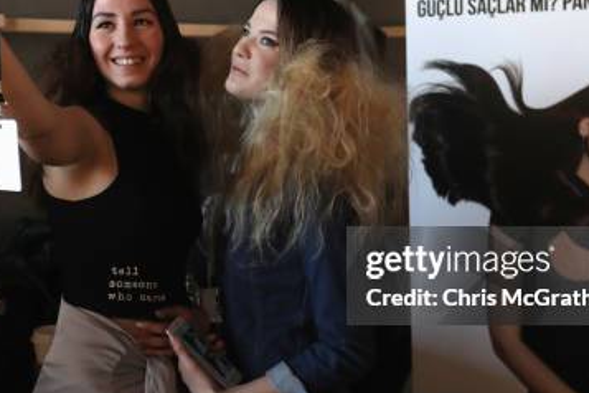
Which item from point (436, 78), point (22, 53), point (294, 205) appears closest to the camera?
point (294, 205)

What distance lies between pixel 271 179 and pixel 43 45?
54.9 inches

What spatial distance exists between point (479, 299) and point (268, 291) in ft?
2.05

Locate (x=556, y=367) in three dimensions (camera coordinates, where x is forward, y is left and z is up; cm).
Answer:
(195, -56, -36)

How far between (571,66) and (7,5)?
1.61 metres

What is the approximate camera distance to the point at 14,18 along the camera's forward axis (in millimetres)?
2553

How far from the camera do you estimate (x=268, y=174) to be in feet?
5.00

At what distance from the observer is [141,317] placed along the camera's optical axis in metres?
1.63

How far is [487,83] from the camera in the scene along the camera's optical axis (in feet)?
6.26

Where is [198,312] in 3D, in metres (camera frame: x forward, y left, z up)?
(1.74, 0.19, -0.23)

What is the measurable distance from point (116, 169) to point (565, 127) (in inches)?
37.2

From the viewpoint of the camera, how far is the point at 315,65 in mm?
1555

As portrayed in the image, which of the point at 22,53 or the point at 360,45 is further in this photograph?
the point at 22,53

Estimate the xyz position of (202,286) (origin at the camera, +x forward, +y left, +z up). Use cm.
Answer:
(176, 18, -18)

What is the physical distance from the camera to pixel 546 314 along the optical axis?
193 cm

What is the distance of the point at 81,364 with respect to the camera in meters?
1.58

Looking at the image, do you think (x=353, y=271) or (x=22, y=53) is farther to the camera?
(x=22, y=53)

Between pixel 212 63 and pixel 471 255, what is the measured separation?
0.70 m

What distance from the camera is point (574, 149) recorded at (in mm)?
1885

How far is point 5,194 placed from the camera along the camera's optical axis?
2623 millimetres

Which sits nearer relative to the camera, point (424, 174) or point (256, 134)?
point (256, 134)

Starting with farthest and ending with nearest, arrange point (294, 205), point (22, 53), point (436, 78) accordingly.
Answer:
point (22, 53) → point (436, 78) → point (294, 205)

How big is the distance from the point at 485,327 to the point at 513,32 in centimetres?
64
